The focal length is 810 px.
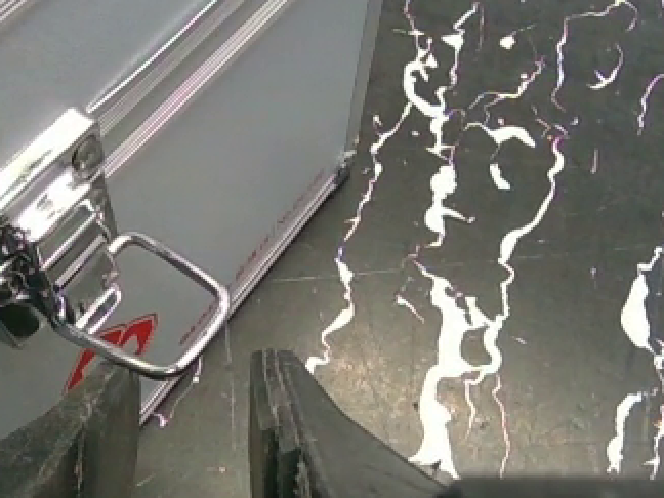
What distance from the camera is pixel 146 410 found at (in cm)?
22.7

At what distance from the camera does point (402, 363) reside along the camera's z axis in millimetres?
248

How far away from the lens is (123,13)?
123 mm

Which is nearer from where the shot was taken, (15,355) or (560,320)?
(15,355)

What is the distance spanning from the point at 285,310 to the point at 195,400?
41 millimetres

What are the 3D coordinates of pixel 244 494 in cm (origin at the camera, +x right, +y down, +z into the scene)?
(-2.4, 6.8, 22.1)

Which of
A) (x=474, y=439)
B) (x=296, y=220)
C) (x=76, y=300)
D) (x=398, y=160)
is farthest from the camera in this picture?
(x=398, y=160)

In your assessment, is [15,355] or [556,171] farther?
[556,171]

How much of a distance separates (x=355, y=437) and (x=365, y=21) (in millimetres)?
147

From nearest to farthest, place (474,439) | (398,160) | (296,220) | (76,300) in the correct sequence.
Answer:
(76,300), (474,439), (296,220), (398,160)

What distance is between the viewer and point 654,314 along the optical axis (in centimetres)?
26.5

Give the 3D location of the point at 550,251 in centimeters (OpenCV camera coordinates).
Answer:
(7.1, 0.1, 27.5)

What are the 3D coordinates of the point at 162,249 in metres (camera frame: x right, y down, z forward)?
(-0.035, 0.000, 0.166)

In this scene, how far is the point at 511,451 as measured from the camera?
236 millimetres

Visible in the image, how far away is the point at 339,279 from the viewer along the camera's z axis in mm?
261

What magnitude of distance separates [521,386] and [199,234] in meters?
0.112

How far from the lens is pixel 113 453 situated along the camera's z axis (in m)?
0.104

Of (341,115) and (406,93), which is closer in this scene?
(341,115)

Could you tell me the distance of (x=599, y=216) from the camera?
11.21 inches

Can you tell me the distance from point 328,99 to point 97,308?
0.340 ft

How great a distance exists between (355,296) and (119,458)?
15.3 cm

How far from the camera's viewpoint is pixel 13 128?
11.3 cm

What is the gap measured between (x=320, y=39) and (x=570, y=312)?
0.123 meters
